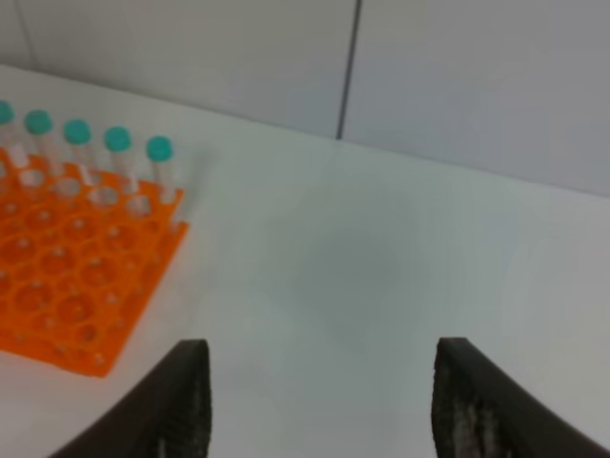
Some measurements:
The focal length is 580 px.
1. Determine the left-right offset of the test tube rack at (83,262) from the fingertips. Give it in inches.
left 6.5
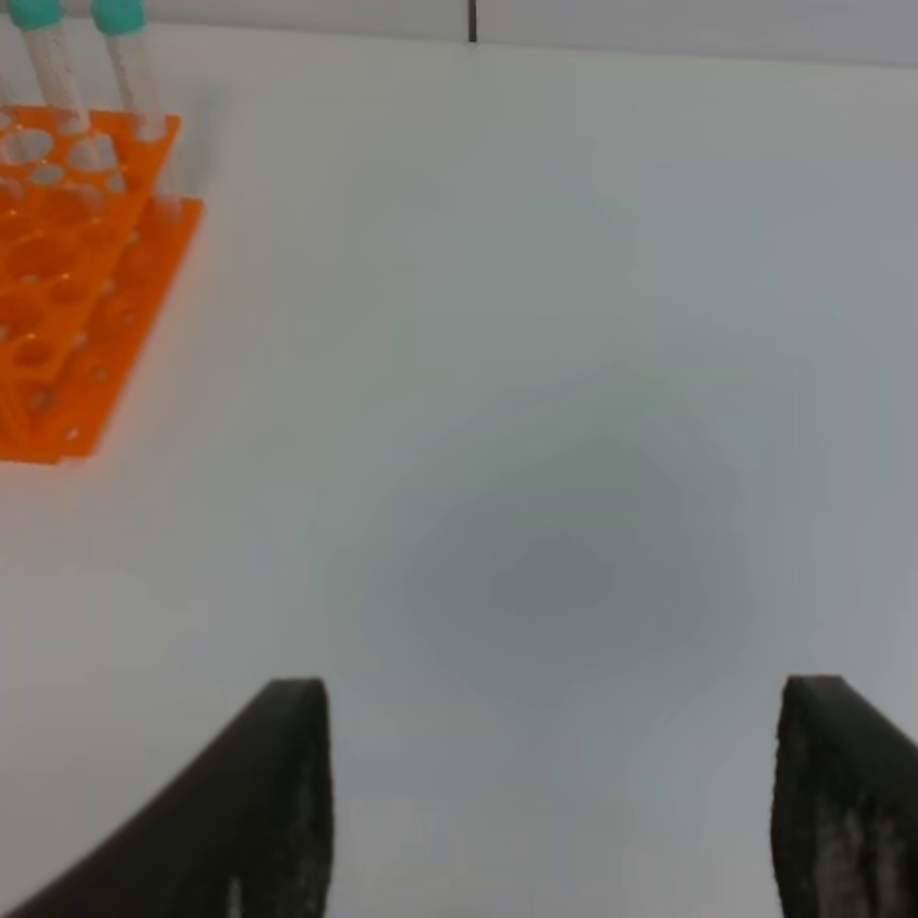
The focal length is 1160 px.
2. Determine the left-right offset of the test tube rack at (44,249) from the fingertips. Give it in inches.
left 7.0
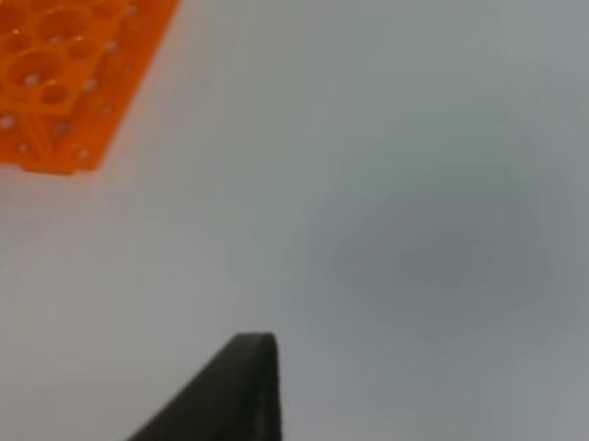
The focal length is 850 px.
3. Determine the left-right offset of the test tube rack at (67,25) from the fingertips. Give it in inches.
left 7.1
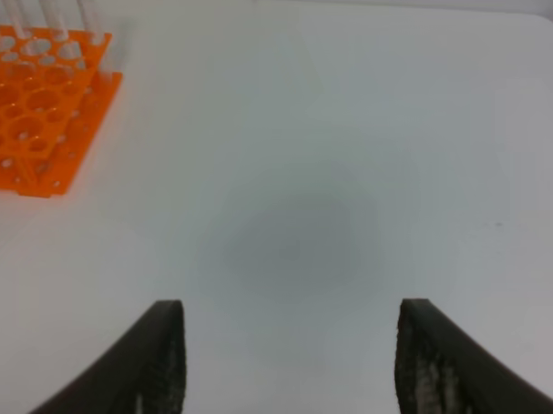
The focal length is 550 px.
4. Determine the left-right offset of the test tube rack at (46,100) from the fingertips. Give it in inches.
left 7.1
